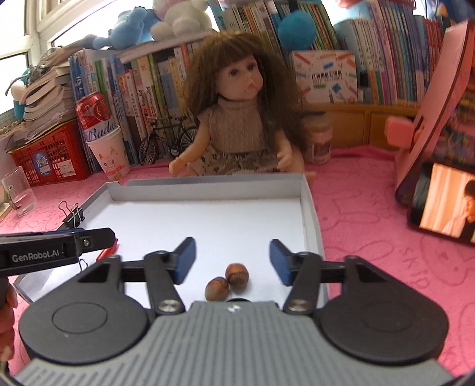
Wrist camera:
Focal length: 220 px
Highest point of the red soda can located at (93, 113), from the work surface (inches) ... 7
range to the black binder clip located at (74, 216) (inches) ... 10
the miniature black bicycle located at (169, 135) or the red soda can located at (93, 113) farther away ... miniature black bicycle
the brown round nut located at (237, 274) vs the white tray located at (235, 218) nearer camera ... brown round nut
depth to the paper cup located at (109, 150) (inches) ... 15
